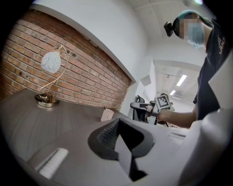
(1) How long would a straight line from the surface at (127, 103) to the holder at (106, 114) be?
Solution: about 72.7 centimetres
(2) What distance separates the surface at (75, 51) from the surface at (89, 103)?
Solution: about 58.7 centimetres
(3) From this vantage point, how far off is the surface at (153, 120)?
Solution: about 20.4 centimetres
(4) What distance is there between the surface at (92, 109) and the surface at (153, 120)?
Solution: about 56.8 centimetres
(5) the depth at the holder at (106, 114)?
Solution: about 41.4 centimetres
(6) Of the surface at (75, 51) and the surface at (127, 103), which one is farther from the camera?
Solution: the surface at (127, 103)
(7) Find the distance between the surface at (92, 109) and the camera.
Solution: about 56.2 centimetres
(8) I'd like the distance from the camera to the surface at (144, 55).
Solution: about 114.2 centimetres
